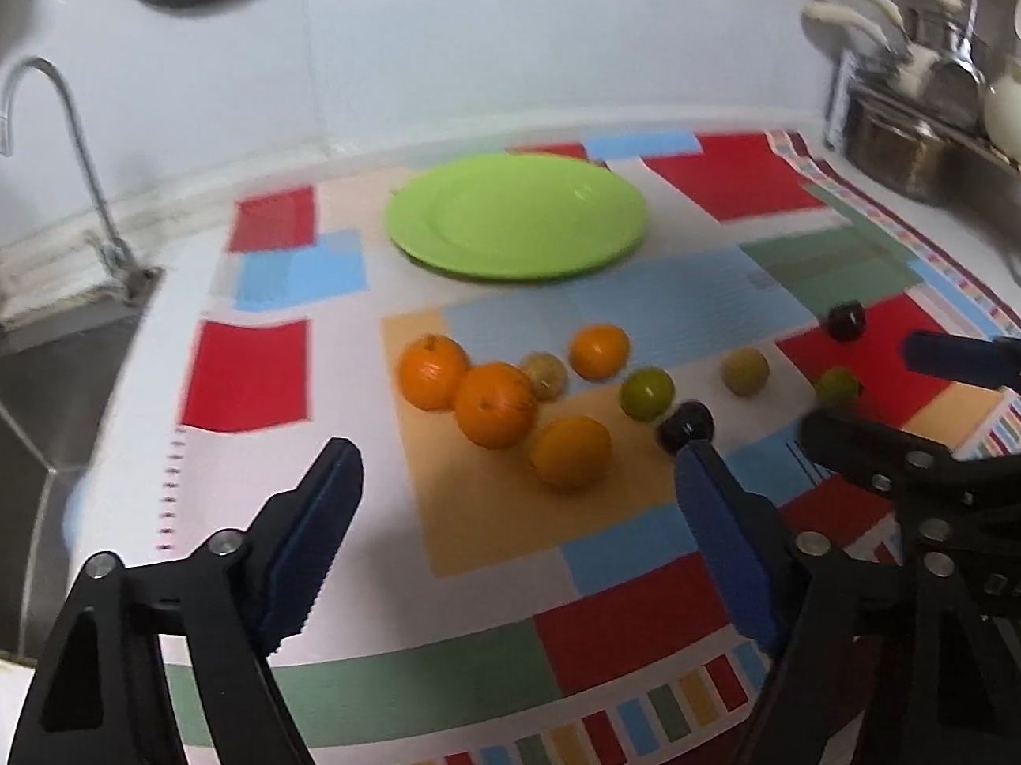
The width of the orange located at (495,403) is 1.6 inches.
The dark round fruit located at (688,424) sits 8.6 inches from the camera.
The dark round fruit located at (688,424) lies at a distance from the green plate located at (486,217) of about 10.2 inches.
